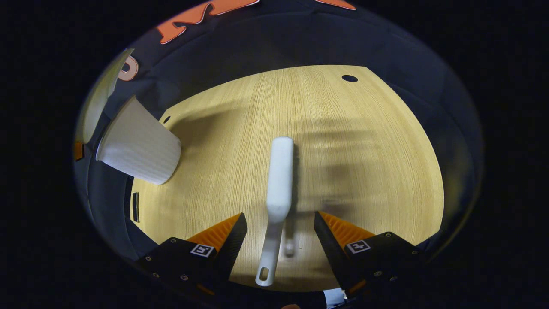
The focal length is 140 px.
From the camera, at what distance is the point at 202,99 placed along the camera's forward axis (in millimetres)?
419

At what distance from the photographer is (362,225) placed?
0.16 meters

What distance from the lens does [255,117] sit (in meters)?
0.29

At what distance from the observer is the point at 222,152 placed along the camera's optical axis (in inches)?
10.87

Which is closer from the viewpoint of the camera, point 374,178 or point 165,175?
point 374,178

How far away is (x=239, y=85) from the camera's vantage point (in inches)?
15.07

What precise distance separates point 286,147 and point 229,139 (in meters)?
0.15

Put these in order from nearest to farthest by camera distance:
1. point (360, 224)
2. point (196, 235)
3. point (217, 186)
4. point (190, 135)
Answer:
point (196, 235)
point (360, 224)
point (217, 186)
point (190, 135)

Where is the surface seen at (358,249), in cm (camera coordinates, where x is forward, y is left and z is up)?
(6.3, -5.7, -6.0)

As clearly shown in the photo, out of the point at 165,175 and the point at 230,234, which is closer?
the point at 230,234

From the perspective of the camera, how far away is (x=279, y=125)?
10.41 inches

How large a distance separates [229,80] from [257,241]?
567 millimetres

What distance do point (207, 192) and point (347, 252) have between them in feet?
0.82

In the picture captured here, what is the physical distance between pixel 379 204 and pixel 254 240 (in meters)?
0.20

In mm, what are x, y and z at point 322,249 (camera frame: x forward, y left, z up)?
(159, -72, -131)

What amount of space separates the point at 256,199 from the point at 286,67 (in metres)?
0.48

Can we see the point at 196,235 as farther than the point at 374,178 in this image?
No

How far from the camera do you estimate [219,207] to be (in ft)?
0.75

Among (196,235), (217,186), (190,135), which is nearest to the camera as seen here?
(196,235)

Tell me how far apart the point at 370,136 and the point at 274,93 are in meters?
0.25

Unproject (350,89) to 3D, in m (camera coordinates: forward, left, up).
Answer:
(0.260, -0.197, 0.220)

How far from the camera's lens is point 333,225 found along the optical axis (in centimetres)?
11.2

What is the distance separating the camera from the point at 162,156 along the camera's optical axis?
10.10 inches
